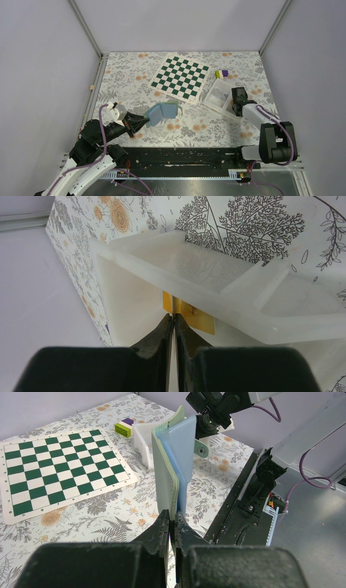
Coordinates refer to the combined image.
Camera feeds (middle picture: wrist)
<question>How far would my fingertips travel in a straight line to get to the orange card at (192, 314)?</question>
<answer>48 mm</answer>
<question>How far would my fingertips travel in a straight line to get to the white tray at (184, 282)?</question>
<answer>68 mm</answer>
